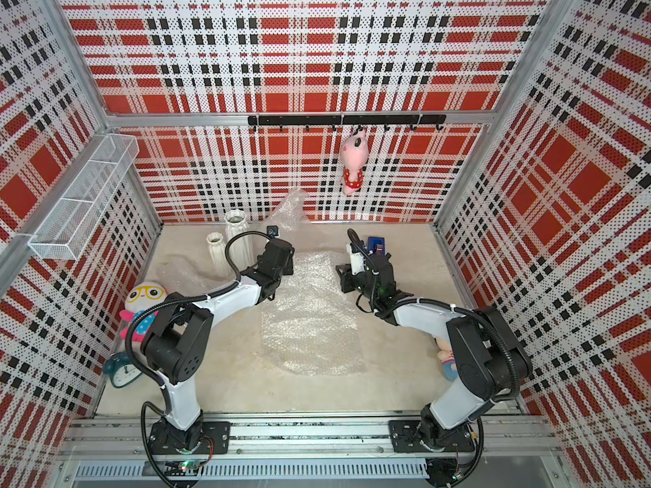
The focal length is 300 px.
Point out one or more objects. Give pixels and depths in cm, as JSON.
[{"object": "short white ribbed vase", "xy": [216, 240], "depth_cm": 96.0}, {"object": "blue box", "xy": [378, 245], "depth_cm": 107.2}, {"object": "metal base rail", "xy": [311, 452], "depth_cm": 74.1}, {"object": "owl plush toy", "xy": [145, 295], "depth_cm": 93.1}, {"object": "doll head plush toy", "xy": [445, 354], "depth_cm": 82.1}, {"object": "pink hanging plush toy", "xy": [354, 150], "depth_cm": 91.7}]
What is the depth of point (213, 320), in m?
0.504
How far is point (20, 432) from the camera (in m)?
0.630
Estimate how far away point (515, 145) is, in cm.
87.0
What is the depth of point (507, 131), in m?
0.904
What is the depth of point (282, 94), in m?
0.870
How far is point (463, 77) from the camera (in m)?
0.843
